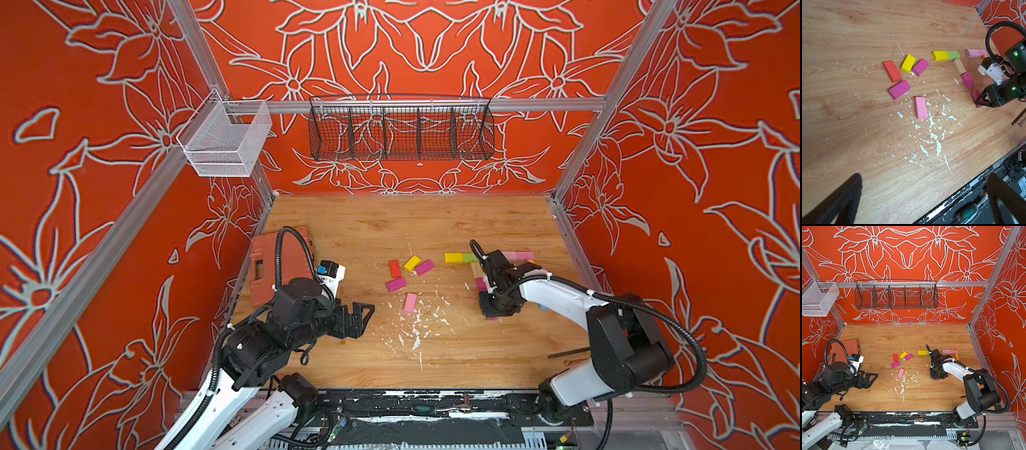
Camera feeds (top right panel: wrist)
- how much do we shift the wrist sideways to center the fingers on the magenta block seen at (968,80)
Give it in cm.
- Right 16.7 cm.
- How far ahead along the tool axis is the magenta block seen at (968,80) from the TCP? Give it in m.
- Approx. 0.409 m.
